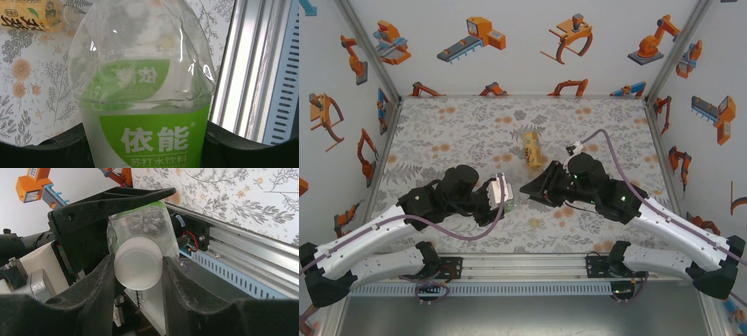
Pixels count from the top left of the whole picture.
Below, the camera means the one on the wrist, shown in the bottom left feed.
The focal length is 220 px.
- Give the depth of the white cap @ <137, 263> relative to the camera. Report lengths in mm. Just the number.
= 140
